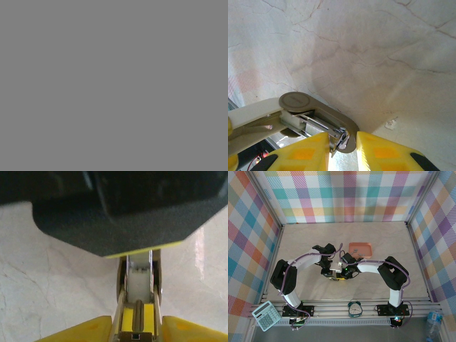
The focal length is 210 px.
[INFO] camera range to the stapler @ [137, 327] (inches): 3.6
